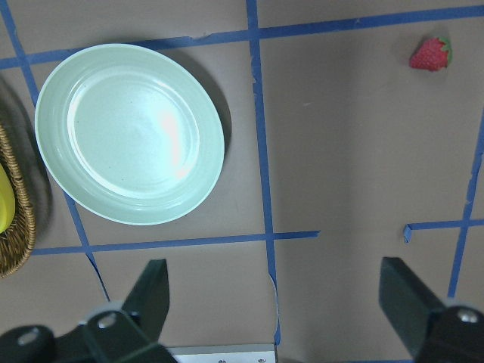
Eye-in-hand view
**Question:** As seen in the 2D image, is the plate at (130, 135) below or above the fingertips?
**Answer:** above

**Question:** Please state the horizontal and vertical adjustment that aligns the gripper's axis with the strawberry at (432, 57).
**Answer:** right 15.3 cm, up 11.5 cm

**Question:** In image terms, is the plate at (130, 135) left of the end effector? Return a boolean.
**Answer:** true

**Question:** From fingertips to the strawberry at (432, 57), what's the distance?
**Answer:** 27.2 cm

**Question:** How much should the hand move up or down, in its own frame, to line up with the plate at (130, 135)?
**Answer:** up 4.0 cm

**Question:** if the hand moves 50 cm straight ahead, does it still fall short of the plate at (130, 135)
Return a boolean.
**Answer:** false

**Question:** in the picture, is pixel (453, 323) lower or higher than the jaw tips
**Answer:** lower

